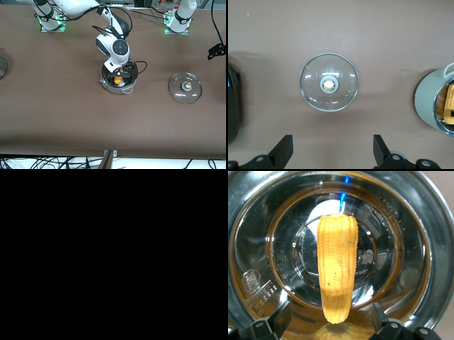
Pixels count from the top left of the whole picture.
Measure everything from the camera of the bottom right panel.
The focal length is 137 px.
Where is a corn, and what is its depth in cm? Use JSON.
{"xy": [336, 280], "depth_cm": 16.6}
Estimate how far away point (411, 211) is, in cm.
12.6
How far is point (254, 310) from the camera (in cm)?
16.3
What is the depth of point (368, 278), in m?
0.223
